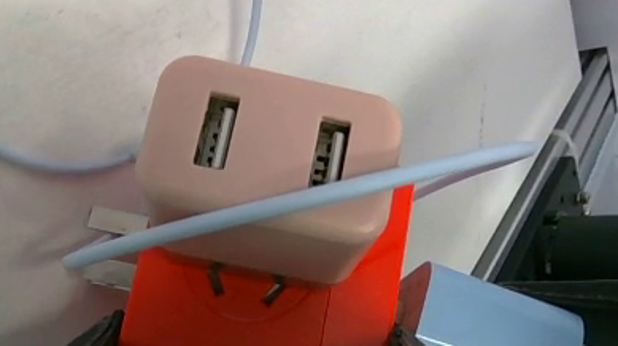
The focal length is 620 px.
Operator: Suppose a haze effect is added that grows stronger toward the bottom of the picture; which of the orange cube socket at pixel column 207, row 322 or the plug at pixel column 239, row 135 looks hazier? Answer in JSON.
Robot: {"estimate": "the orange cube socket"}
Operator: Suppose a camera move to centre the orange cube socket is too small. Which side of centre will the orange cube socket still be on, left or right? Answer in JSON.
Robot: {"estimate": "left"}
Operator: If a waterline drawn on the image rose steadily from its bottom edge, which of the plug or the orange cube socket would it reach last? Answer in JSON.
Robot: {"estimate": "the plug"}
